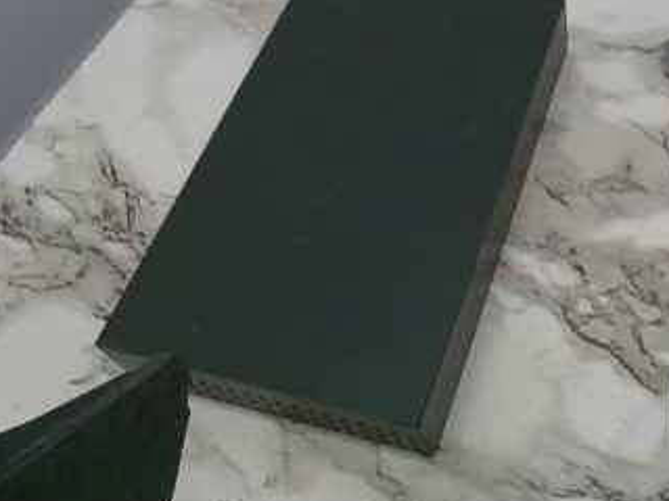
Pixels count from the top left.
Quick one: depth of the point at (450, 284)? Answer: approx. 9 in
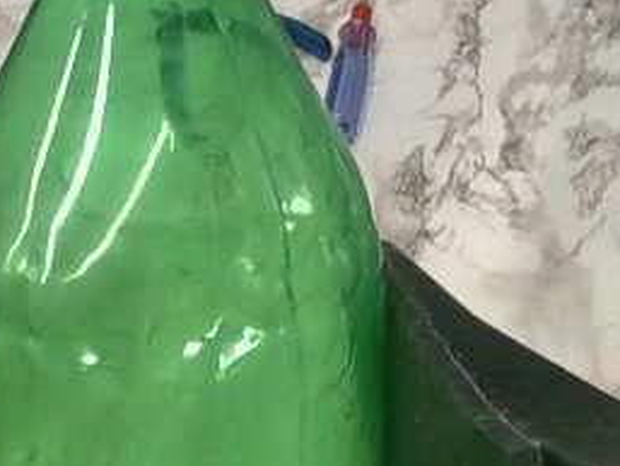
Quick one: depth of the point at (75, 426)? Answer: approx. 4 in
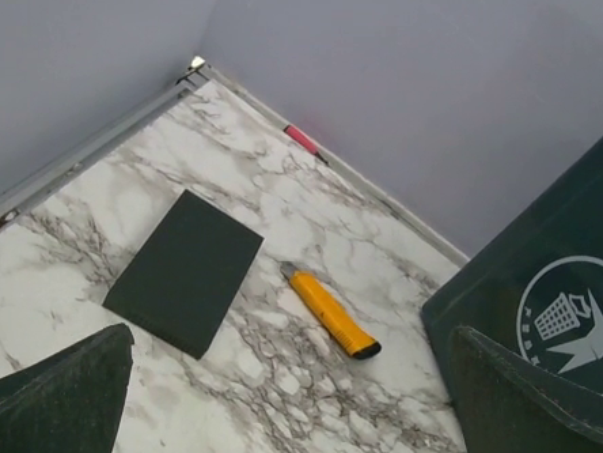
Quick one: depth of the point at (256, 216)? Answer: approx. 25 in
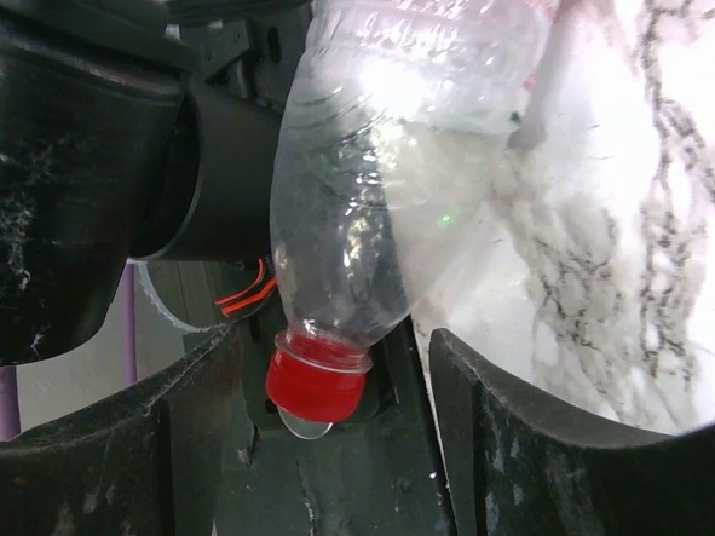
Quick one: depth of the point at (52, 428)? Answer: approx. 3 in
